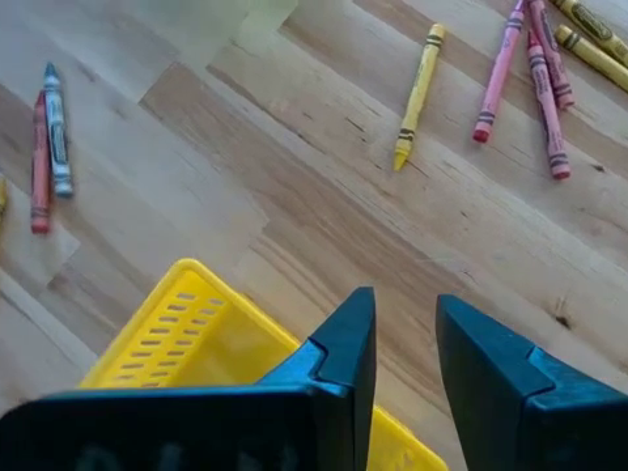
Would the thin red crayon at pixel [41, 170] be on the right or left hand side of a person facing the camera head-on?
Right
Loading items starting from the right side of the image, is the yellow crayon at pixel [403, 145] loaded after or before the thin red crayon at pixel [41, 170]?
Before
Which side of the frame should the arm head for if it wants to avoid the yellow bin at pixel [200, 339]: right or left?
Right
